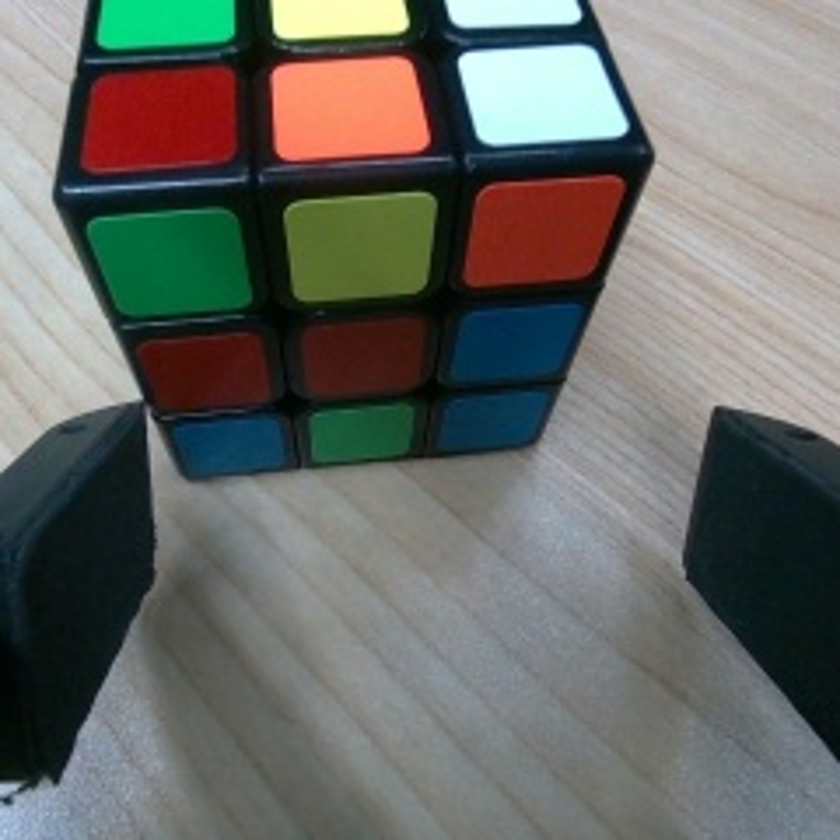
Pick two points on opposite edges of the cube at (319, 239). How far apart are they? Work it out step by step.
Real span ≈ 4.9 cm
Opposite edges: (75, 239), (617, 239)
Span in the image = 617 - 75 = 542 px
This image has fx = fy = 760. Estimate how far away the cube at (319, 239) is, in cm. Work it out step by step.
Distance from the camera = focal length * real span / span in the image = 760 * 4.9 / 542 = 6.9 cm
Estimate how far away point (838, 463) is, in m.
0.074
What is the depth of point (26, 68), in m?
0.167
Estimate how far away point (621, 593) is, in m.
0.106
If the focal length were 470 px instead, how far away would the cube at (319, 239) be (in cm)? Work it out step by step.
Distance from the camera = focal length * real span / span in the image = 470 * 4.9 / 542 = 4.2 cm
